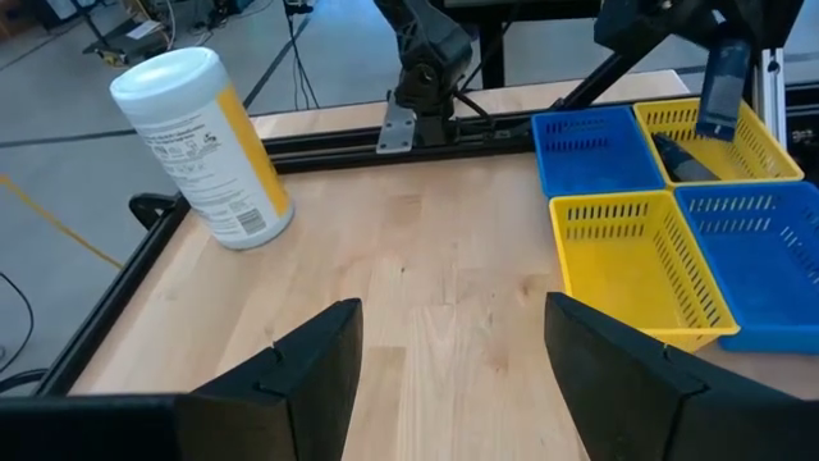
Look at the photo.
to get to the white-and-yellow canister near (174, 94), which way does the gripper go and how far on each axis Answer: The move that takes the tool tip to the white-and-yellow canister, in its own frame, is 22.9 cm left, 4.8 cm up and 30.0 cm forward.
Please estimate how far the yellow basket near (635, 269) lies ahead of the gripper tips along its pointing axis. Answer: The remaining forward travel before the fingers are even with the yellow basket near (635, 269) is 26.6 cm.
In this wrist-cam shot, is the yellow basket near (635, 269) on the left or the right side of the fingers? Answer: To grasp the yellow basket near (635, 269), the jaws have to slide right.
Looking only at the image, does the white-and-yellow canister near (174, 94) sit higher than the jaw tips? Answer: Yes.
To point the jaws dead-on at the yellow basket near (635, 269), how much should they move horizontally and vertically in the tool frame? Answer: The alignment correction needed for the yellow basket near (635, 269) in the gripper's own frame is 20.3 cm right and 11.1 cm down.
